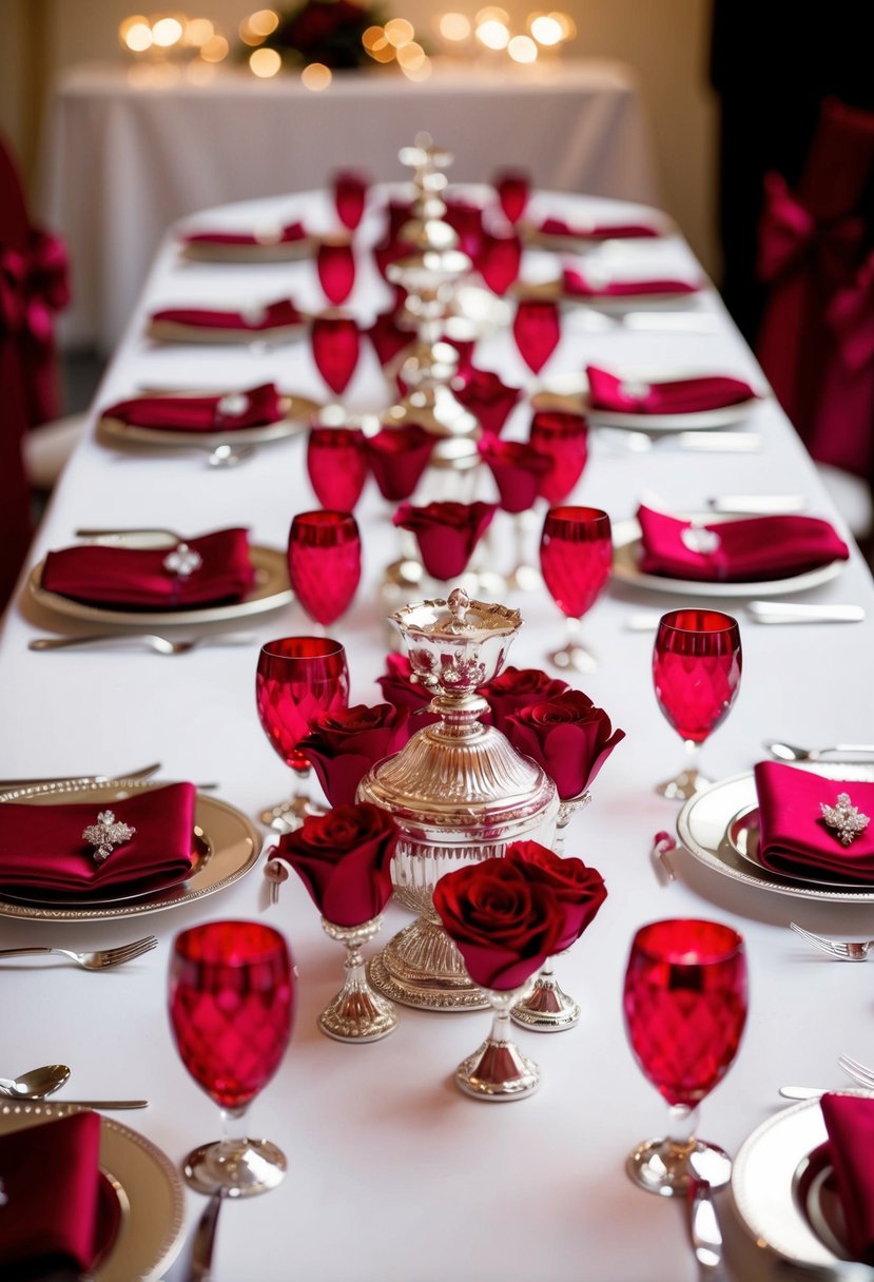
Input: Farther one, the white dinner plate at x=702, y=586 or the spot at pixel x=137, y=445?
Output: The spot at pixel x=137, y=445.
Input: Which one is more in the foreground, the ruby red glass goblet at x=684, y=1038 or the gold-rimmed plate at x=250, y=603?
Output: The ruby red glass goblet.
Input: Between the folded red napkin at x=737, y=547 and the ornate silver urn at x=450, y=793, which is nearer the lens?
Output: The ornate silver urn.
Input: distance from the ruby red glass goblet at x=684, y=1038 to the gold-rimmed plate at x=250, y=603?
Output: 99 cm.
